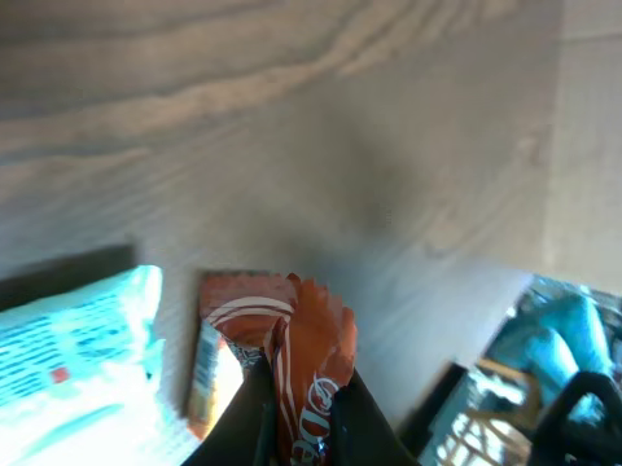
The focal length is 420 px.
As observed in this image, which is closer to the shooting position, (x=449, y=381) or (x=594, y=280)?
(x=449, y=381)

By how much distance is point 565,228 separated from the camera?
2.305 ft

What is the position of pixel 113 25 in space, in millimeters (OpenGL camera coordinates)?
(-79, 83, -164)

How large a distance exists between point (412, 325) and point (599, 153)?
42.7 centimetres

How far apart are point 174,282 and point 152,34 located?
0.377ft

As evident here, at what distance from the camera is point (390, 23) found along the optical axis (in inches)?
11.86

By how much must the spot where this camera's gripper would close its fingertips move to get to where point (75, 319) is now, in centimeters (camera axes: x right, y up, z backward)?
(-8.5, 0.1, -6.1)

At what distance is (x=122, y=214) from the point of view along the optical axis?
7.17 inches

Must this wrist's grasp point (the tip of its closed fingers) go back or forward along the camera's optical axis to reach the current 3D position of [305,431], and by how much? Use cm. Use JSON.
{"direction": "back", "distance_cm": 2.1}

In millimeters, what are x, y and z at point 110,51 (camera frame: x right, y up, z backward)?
(-81, 73, -165)

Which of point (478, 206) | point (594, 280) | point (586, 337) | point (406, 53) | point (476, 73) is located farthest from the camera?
point (586, 337)

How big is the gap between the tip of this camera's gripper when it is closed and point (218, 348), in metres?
0.129

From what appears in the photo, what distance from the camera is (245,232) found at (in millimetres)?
238

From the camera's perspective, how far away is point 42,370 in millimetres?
146

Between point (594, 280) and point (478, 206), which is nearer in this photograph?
point (478, 206)

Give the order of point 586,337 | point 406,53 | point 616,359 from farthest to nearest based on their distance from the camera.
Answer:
point 616,359 > point 586,337 > point 406,53

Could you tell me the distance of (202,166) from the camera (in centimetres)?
20.8

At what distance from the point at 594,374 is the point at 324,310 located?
0.222 m

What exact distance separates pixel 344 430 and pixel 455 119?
39.4 cm

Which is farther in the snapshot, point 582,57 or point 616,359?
point 616,359

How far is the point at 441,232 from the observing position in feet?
1.419

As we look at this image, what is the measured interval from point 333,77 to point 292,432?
0.772ft

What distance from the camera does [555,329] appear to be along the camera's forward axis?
5.141ft

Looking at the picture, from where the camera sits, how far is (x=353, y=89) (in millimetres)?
284

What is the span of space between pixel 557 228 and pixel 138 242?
0.713 metres

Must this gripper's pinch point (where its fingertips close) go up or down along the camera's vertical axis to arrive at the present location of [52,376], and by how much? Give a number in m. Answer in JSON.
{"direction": "down", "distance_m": 0.018}

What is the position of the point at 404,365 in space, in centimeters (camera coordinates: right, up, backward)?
(9.5, -13.5, -43.1)
